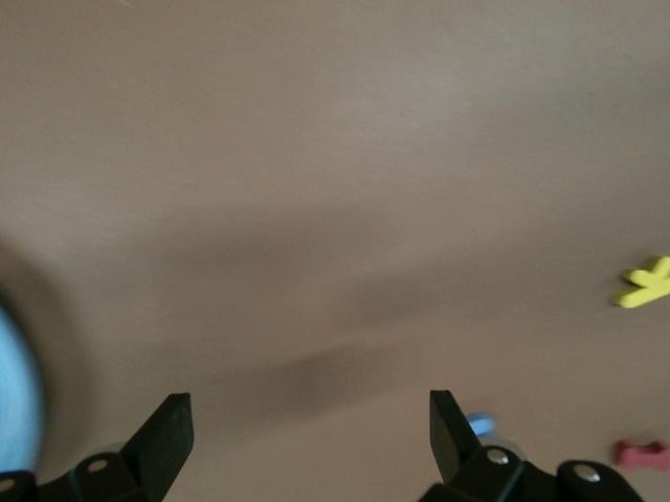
Operator: How far ahead of the fingertips, along the approach axis, is the yellow letter at x=646, y=283?
Robot: Around 7.2 centimetres
Operator: lateral offset of the yellow letter at x=646, y=283 from the end effector's fingertips.
Robot: Right by 19.2 centimetres
Operator: If you want to line up with the red letter at x=641, y=453, is it a left or a right move?
Robot: Right
Operator: According to the camera on the gripper, do we move up or down to point at the red letter at x=641, y=453?
Robot: Down
Operator: how far in front of the tool tip is the red letter at x=641, y=453, along the approach
Robot: Around 8.1 centimetres
